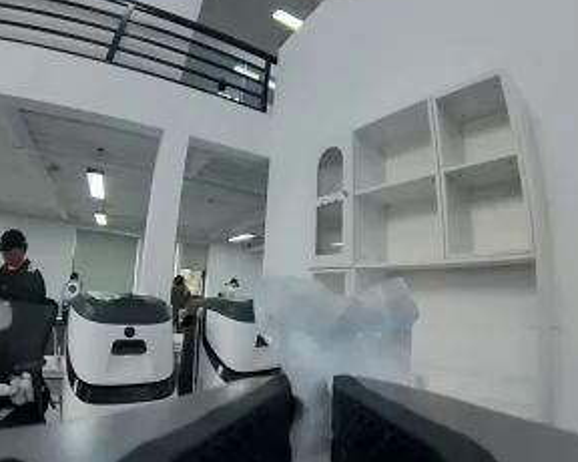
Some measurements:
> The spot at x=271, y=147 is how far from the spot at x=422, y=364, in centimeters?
221.3 centimeters.
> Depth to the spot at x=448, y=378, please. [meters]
1.042 meters.
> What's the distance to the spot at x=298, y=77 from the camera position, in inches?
100.0 inches.
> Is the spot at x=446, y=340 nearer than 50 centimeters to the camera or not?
No.
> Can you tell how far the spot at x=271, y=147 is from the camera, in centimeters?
275.7 centimeters.
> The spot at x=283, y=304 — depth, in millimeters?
118 millimeters.
